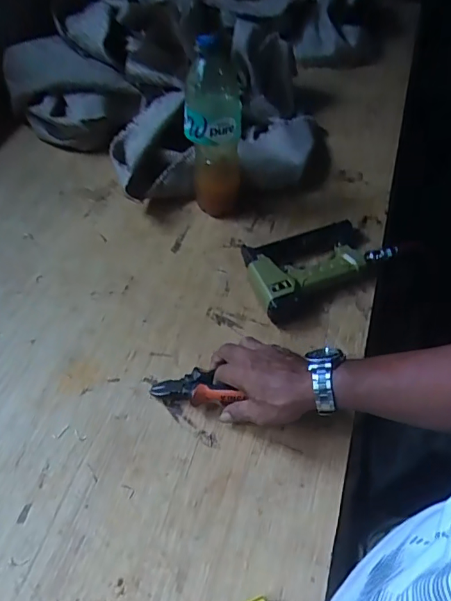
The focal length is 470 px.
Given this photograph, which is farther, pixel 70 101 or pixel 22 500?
pixel 70 101

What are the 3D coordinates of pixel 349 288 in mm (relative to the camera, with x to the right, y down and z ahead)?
(181, -18, 690)

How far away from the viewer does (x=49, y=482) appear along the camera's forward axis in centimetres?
53.4

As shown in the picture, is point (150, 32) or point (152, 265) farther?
point (150, 32)

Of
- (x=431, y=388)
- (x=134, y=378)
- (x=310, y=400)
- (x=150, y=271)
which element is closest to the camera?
(x=431, y=388)

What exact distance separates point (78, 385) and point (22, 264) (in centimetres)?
24.5

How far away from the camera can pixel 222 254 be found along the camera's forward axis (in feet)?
2.435

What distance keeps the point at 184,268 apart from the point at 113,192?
0.706ft

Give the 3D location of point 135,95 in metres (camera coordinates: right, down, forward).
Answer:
(-0.169, -0.383, 0.888)

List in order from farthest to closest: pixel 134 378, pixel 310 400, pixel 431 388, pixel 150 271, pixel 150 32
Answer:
pixel 150 32, pixel 150 271, pixel 134 378, pixel 310 400, pixel 431 388

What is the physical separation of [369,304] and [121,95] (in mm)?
596

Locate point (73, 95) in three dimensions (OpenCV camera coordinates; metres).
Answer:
(-0.270, -0.364, 0.842)

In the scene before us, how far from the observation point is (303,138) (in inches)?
33.96

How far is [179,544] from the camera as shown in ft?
1.617

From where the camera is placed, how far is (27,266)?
0.735 metres

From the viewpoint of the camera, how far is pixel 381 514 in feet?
3.923

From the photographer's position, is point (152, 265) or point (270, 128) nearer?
point (152, 265)

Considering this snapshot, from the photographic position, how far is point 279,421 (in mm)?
511

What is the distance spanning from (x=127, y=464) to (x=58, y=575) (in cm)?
12.4

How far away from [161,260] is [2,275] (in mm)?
242

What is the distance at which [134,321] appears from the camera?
667mm

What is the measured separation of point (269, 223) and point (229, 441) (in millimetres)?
374

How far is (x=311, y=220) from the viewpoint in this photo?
81.2cm
